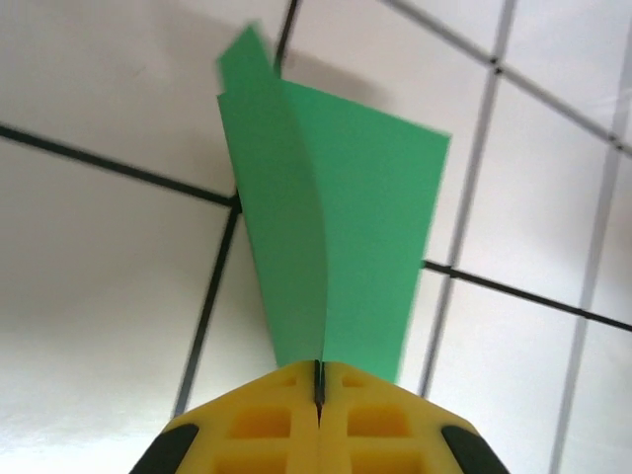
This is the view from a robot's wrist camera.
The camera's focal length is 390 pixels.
Between the point at x=158, y=440 and the point at x=424, y=73, the one more in the foreground is the point at x=158, y=440.
The camera sees the point at x=422, y=360 at a depth of 16.9 cm.
From where the picture was taken, the point at x=255, y=338 is about 13.9 cm away.
The distance from the point at x=519, y=144 to the point at x=347, y=20 is 10.5 cm.
The distance of the point at x=422, y=360 from the point at x=158, y=440 is about 13.1 cm.
A straight line from the point at x=255, y=338 to the point at x=424, y=73 would be 12.9 cm long.
In camera coordinates, the point at x=485, y=365 has a depth of 18.5 cm.
Seen from the camera, the point at x=519, y=144 lies at a depth of 19.1 cm.
